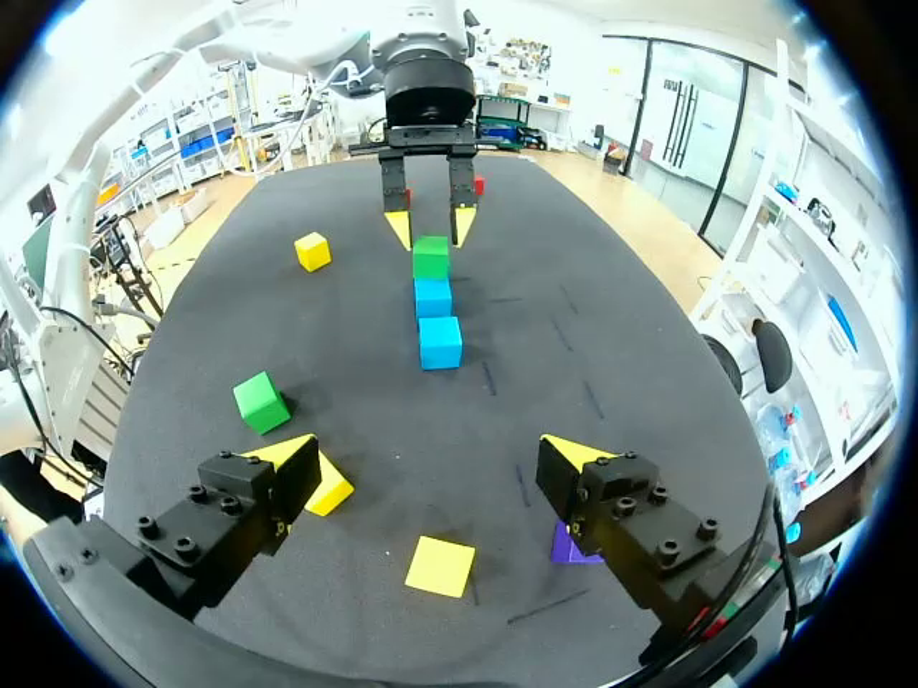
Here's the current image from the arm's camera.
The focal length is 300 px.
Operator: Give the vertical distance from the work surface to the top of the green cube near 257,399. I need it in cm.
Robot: Approximately 3.0cm.
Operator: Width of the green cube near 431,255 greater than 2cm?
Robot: Yes.
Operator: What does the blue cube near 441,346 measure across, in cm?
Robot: Approximately 3.0cm.
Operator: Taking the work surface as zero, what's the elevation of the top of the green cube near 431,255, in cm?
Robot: Approximately 5.8cm.
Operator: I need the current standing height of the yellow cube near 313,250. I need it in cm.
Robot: Approximately 3.0cm.
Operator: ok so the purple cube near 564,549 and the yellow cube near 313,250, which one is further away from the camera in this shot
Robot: The yellow cube.
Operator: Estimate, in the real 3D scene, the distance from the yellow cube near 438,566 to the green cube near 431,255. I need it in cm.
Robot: Approximately 22.3cm.
